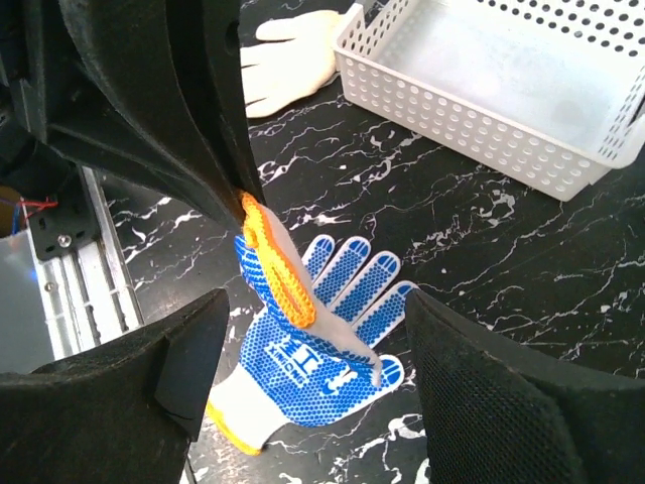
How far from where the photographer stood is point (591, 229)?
38.5 cm

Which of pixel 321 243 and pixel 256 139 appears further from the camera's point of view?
pixel 256 139

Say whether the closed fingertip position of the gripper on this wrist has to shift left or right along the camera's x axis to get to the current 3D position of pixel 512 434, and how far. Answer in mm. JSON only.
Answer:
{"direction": "right", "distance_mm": 35}

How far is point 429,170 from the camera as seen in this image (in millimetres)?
425

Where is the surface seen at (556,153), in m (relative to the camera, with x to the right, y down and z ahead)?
(0.203, -0.080, 0.340)

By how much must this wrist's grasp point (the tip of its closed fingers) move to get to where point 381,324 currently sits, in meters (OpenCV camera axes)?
(0.057, 0.053, 0.220)

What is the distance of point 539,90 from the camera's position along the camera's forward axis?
443 mm

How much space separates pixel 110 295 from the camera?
0.412m

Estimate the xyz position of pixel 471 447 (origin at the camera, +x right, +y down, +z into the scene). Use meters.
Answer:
(0.032, 0.043, 0.084)

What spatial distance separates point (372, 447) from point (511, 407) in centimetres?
30.8

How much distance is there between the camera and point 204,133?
0.129 metres

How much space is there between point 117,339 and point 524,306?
14.28 inches

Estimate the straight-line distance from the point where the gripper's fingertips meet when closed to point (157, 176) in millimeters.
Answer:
77

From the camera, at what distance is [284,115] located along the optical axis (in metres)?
0.470

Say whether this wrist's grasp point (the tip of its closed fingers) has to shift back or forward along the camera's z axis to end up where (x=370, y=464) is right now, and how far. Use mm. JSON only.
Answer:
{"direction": "forward", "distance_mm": 185}

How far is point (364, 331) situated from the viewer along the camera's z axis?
367mm

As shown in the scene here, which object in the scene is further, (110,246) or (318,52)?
(318,52)

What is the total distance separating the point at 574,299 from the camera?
364mm

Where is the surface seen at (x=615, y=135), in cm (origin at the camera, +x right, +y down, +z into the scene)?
(27.6, -10.5, 36.9)

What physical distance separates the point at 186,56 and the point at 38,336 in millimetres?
416

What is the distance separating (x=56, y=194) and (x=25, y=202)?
0.107ft

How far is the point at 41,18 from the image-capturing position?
71 millimetres

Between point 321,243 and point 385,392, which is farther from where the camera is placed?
point 321,243

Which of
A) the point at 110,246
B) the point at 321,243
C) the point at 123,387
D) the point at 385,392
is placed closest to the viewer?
the point at 123,387

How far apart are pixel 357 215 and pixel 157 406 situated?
34.4cm

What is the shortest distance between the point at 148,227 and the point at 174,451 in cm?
38.2

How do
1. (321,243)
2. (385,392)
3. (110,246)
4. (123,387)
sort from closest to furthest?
(123,387), (385,392), (321,243), (110,246)
